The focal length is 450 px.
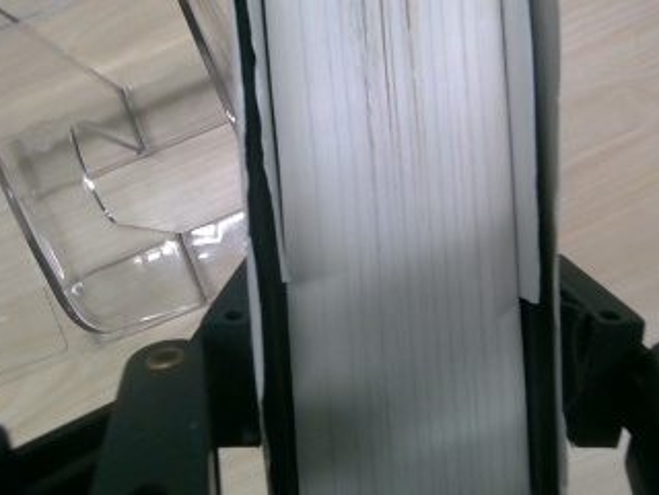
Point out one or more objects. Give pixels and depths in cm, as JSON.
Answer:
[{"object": "thick white book", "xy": [398, 256], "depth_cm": 7.1}]

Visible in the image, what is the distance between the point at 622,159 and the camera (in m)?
0.263

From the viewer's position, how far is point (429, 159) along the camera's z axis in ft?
0.229

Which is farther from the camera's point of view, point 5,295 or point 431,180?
point 5,295

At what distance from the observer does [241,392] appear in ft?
0.253

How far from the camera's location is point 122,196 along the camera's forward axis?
289 mm

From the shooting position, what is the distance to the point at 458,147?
0.069 meters

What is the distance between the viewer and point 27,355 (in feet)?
0.963

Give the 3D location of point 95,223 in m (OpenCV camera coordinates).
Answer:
(-0.147, -0.015, 0.290)

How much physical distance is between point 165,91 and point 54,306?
15.3cm

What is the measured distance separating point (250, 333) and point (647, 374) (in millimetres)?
63

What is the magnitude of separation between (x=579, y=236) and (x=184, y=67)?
0.268 m

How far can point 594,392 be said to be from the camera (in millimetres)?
72

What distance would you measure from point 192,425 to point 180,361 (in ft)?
0.050

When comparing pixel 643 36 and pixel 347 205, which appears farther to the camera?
pixel 643 36

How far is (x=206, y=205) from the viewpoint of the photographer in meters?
0.284

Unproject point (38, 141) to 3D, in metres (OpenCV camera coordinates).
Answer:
(-0.184, -0.067, 0.293)

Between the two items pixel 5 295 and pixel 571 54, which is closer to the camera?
pixel 571 54
